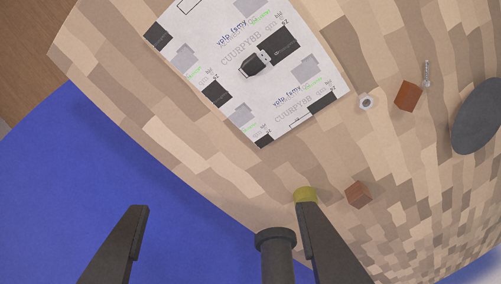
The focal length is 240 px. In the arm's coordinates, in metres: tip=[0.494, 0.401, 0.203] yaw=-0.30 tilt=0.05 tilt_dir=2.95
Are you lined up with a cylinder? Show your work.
Cylinder: at (305, 194)
Where the gripper would land: (237, 67)
Offset right in the image ≈ 0.101 m
Offset up in the image ≈ -0.205 m
Image right, in the arm's axes = (cos(yaw), sin(yaw)) = (cos(-0.30), sin(-0.30)) = (0.955, -0.296)
Image up, in the arm's axes = (-sin(yaw), cos(yaw)) = (0.296, 0.955)
Move = offset right × image right + offset up × image up = 0.101 × (0.955, -0.296) + (-0.205) × (0.296, 0.955) = (0.036, -0.226) m
Target = tip + move = (0.494, 0.401) + (0.036, -0.226) = (0.530, 0.175) m
Length of the move = √(0.036² + (-0.226)²) = 0.229 m
Lined up (within 0.02 m)? 0.229 ≥ 0.02, so no
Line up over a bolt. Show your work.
Bolt: at (426, 81)
Where the gripper would land: (237, 67)
Offset right in the image ≈ 0.255 m
Offset up in the image ≈ -0.005 m
Image right, in the arm's axes = (cos(yaw), sin(yaw)) = (cos(-0.30), sin(-0.30)) = (0.955, -0.296)
Image up, in the arm's axes = (-sin(yaw), cos(yaw)) = (0.296, 0.955)
Move = offset right × image right + offset up × image up = 0.255 × (0.955, -0.296) + (-0.005) × (0.296, 0.955) = (0.242, -0.080) m
Target = tip + move = (0.494, 0.401) + (0.242, -0.080) = (0.736, 0.321) m
Length of the move = √(0.242² + (-0.080)²) = 0.255 m
Already lined up (within 0.02 m)? 0.255 ≥ 0.02, so no
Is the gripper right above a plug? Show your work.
Plug: at (255, 63)
Where the gripper would land: (237, 67)
Offset right in the image ≈ 0.020 m
Offset up in the image ≈ 0.007 m
Image right, in the arm's axes = (cos(yaw), sin(yaw)) = (cos(-0.30), sin(-0.30)) = (0.955, -0.296)
Image up, in the arm's axes = (-sin(yaw), cos(yaw)) = (0.296, 0.955)
Move = offset right × image right + offset up × image up = 0.020 × (0.955, -0.296) + 0.007 × (0.296, 0.955) = (0.021, 0.001) m
Target = tip + move = (0.494, 0.401) + (0.021, 0.001) = (0.515, 0.402) m
Length of the move = √(0.021² + 0.001²) = 0.021 m
Lined up (within 0.02 m)? 0.021 ≥ 0.02, so no
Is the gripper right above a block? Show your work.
Block: at (407, 96)
Where the gripper would land: (237, 67)
Offset right in the image ≈ 0.220 m
Offset up in the image ≈ -0.025 m
Image right, in the arm's axes = (cos(yaw), sin(yaw)) = (cos(-0.30), sin(-0.30)) = (0.955, -0.296)
Image up, in the arm's axes = (-sin(yaw), cos(yaw)) = (0.296, 0.955)
Move = offset right × image right + offset up × image up = 0.220 × (0.955, -0.296) + (-0.025) × (0.296, 0.955) = (0.203, -0.089) m
Target = tip + move = (0.494, 0.401) + (0.203, -0.089) = (0.697, 0.312) m
Length of the move = √(0.203² + (-0.089)²) = 0.222 m
Lined up (within 0.02 m)? 0.222 ≥ 0.02, so no
